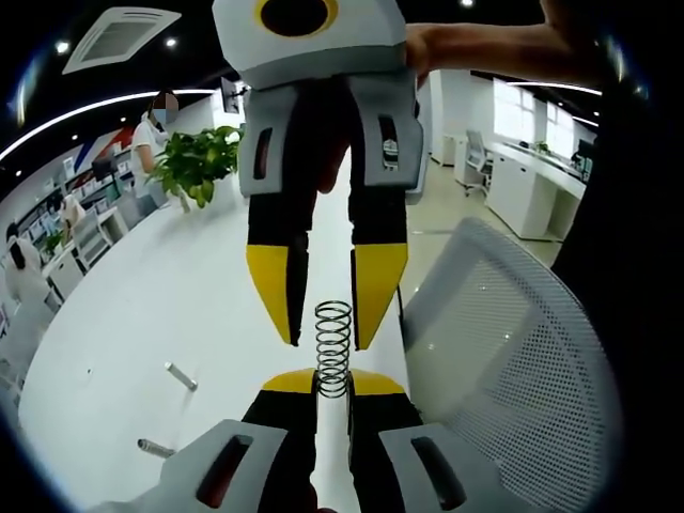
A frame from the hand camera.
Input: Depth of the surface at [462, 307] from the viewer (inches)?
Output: 8.8 inches.
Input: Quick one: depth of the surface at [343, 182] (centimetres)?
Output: 80.9 centimetres.
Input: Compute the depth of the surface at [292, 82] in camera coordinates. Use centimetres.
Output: 8.0 centimetres.
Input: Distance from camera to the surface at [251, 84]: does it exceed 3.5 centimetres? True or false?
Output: True.
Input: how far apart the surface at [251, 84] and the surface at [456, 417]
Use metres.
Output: 0.334 metres.
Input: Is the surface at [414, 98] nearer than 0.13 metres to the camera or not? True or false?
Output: True.
